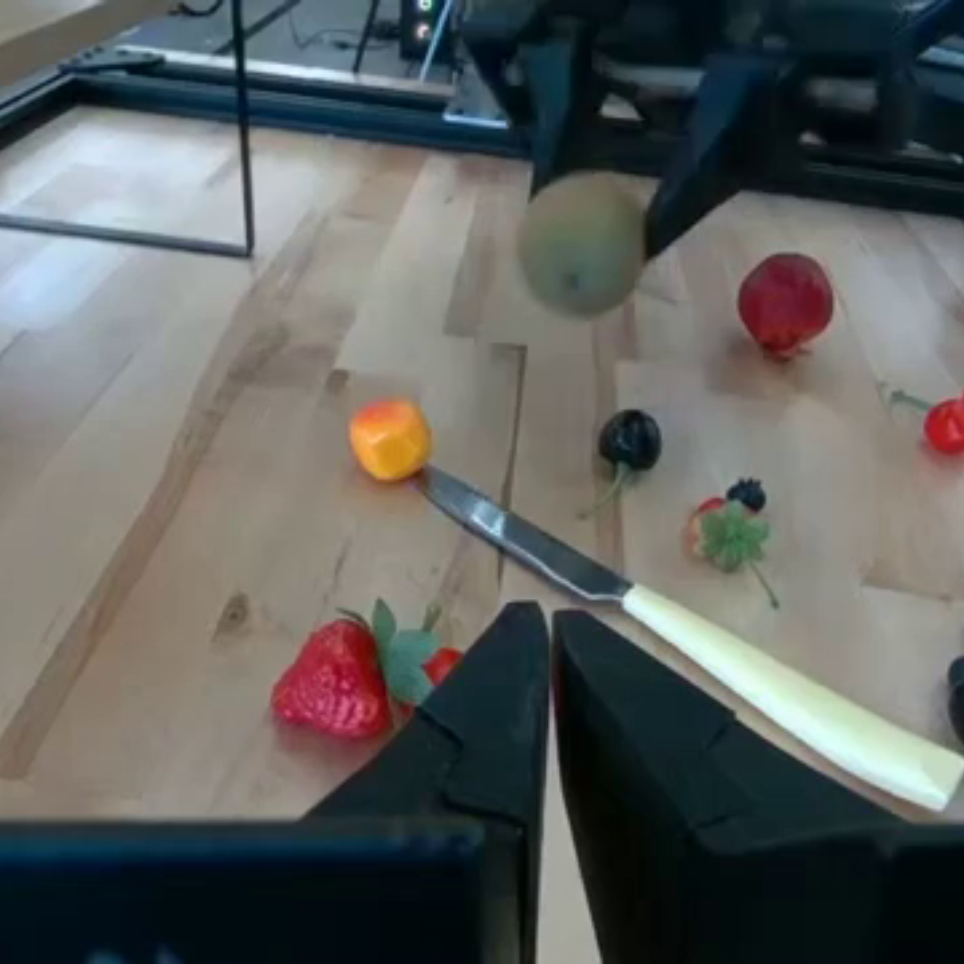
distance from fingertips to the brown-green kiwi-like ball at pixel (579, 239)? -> about 24.2 centimetres
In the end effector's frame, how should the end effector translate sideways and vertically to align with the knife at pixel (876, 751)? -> right 10.5 centimetres, down 9.8 centimetres
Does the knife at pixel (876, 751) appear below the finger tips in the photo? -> yes
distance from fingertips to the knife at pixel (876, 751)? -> about 18.1 centimetres
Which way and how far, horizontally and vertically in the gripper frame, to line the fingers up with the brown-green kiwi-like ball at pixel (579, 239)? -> right 2.9 centimetres, up 3.3 centimetres
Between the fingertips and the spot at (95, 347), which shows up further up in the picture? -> the spot at (95, 347)
